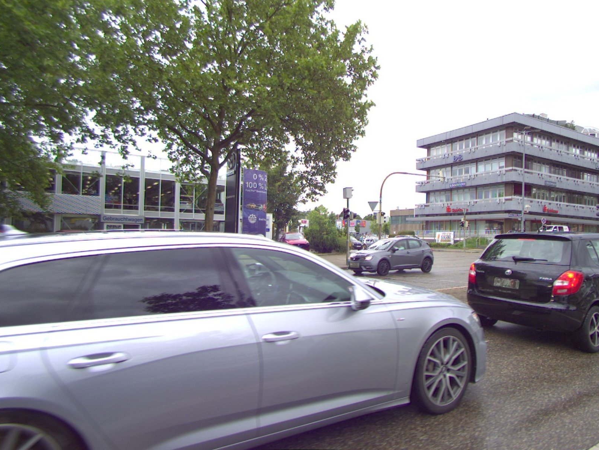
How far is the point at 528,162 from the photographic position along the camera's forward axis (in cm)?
5424

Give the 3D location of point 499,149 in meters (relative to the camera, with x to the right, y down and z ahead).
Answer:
(28.49, -10.34, 52.10)

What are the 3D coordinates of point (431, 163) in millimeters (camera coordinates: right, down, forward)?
(22910, -10185, 63501)

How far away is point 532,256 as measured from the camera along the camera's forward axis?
5.00 meters

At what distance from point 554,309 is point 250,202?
2781cm

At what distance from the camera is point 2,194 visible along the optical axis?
17.6 meters

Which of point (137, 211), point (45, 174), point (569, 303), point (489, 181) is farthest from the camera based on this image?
point (489, 181)

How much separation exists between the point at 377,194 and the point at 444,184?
37692mm

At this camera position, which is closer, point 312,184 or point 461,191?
point 312,184

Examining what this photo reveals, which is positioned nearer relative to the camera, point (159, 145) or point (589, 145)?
point (159, 145)

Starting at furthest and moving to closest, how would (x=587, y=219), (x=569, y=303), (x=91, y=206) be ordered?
(x=587, y=219) → (x=91, y=206) → (x=569, y=303)

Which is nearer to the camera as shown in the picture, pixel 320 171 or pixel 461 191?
pixel 320 171

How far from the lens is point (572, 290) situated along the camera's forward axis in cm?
448

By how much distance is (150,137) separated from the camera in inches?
585

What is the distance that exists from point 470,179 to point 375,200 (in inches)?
1367

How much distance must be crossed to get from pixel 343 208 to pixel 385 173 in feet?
32.6

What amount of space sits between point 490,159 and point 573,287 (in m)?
56.3

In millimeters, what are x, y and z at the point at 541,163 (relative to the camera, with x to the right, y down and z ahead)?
(37112, -9078, 55898)

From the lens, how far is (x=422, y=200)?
63.7m

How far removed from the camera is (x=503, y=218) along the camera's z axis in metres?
52.0

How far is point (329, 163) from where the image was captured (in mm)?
17859

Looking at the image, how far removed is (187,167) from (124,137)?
3.77 meters

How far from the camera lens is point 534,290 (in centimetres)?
467
